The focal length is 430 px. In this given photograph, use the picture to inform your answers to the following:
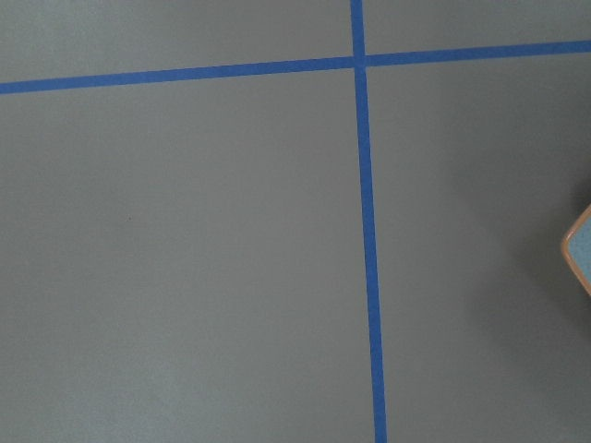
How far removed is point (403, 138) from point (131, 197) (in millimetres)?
241

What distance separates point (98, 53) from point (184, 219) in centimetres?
16.5

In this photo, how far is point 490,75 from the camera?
14.20 inches

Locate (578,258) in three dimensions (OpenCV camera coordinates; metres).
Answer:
(0.196, 0.025, 0.296)

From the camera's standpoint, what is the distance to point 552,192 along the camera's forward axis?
1.175 feet

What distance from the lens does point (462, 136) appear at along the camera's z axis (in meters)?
0.36

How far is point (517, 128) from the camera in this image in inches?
14.15

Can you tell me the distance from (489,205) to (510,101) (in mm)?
89

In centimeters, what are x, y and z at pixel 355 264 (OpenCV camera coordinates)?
(5.1, 3.5, 36.7)

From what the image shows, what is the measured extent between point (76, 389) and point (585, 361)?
0.44 metres

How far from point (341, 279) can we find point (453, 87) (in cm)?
18.9

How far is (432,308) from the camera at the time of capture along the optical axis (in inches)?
14.32

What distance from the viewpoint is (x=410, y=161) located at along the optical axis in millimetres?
364

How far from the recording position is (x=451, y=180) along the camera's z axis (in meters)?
0.36

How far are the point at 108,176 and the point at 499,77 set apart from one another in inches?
13.63

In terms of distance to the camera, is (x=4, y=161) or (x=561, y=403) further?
(x=4, y=161)

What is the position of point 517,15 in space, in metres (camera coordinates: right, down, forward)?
(0.187, -0.176, 0.360)

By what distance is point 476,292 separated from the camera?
0.36 meters

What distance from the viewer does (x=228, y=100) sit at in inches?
14.63
